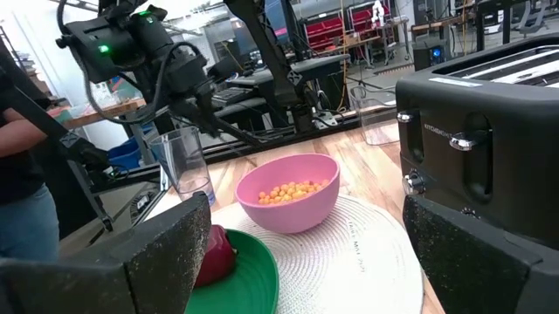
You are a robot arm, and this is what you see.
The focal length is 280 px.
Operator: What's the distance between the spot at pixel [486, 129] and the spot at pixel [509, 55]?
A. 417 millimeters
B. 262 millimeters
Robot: B
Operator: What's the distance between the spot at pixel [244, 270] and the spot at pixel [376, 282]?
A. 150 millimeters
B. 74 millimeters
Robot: A
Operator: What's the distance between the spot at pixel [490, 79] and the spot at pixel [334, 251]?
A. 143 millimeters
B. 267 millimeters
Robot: B
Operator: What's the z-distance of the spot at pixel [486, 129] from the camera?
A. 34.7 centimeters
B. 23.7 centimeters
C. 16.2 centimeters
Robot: B
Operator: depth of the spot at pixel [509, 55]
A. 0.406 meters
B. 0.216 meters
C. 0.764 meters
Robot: A
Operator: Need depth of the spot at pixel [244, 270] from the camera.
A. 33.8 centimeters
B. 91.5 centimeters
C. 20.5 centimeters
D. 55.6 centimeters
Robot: A
